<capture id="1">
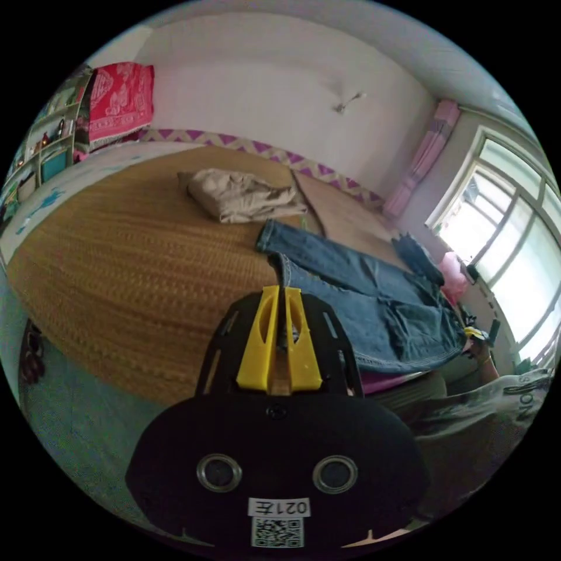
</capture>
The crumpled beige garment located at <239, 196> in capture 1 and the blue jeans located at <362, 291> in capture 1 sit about 0.47 m from each other.
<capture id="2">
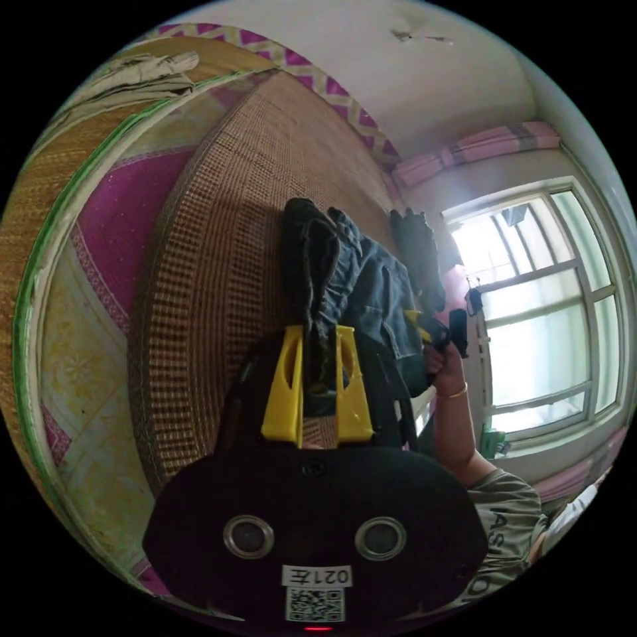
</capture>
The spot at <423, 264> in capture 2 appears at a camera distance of 0.69 m.
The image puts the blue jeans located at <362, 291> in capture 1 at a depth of 0.47 m.
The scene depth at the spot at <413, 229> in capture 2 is 0.71 m.
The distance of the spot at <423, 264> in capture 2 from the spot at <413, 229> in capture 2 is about 0.17 m.
